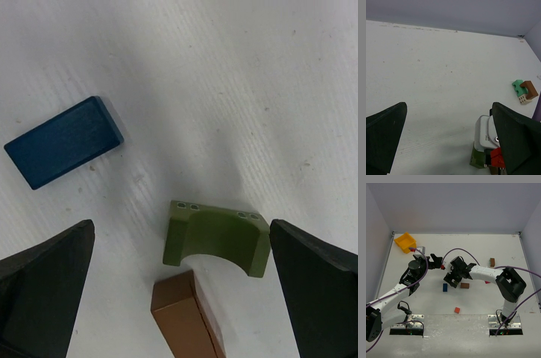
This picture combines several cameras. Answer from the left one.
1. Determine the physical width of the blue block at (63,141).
Looks like 2.8cm.
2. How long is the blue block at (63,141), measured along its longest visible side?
6.0cm or so.
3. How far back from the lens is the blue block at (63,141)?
Looks like 16.0cm.
